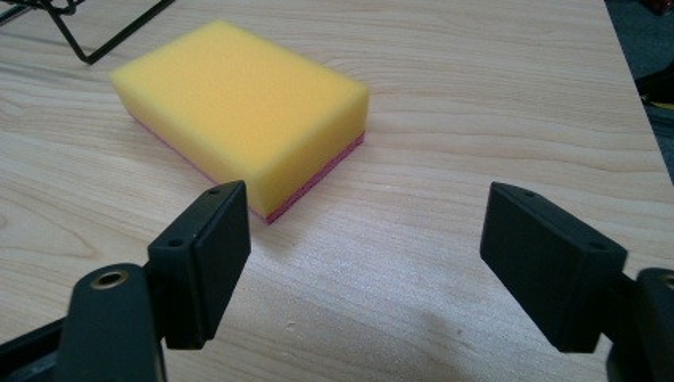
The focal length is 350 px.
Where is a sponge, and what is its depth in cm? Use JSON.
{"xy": [258, 113], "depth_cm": 14.5}
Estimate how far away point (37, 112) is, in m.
0.20
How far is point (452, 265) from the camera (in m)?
0.13
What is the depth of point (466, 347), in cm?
11.6
